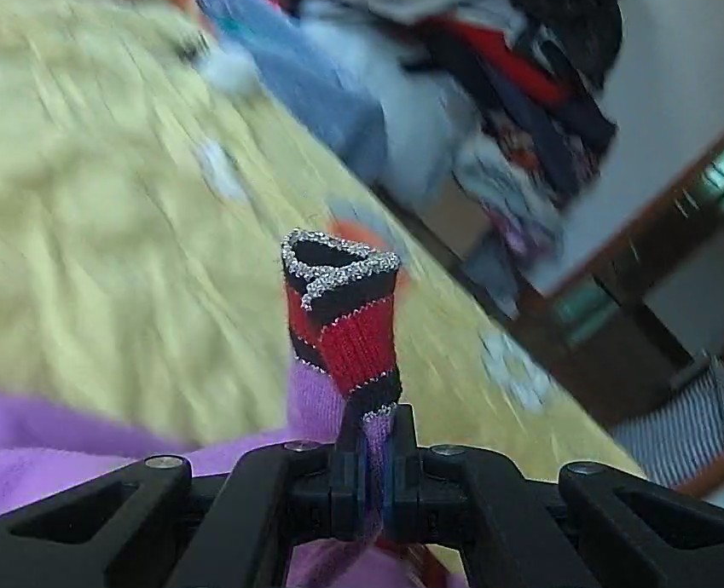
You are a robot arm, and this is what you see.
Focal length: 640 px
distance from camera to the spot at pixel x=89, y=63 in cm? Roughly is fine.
46 cm
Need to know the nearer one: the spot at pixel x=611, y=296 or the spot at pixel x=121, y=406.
the spot at pixel x=121, y=406
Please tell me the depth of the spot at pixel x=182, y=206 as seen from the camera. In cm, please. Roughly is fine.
43 cm
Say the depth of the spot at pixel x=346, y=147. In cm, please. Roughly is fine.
88 cm
